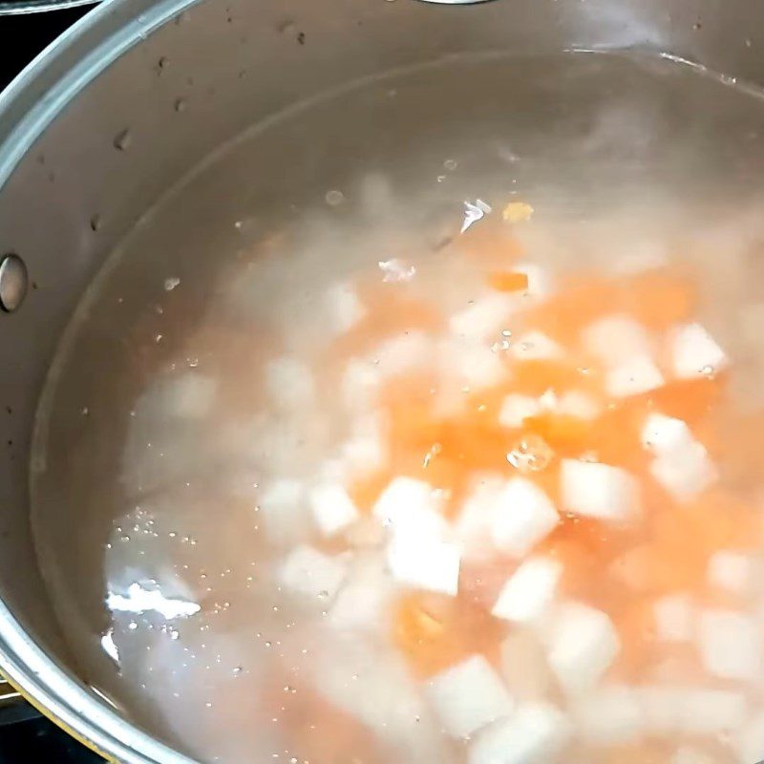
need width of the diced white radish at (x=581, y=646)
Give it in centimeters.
1.6 cm
